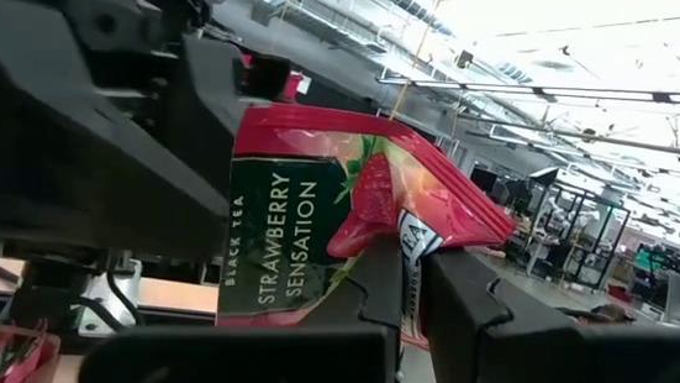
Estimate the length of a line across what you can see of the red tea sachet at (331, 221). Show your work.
Real size ~ 6.6 cm
Endpoints: (231, 212), (508, 238)
Apparent size = sqrt((508 - 231)**2 + (238 - 212)**2) = 278 px
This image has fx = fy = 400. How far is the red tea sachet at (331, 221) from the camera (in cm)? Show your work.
Distance from the camera = focal length * real size / apparent size = 400 * 6.6 / 278 = 9.5 cm
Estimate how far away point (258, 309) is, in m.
0.098
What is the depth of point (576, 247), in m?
4.940
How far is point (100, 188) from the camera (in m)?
0.091
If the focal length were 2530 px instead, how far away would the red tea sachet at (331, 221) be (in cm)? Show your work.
Distance from the camera = focal length * real size / apparent size = 2530 * 6.6 / 278 = 60.1 cm
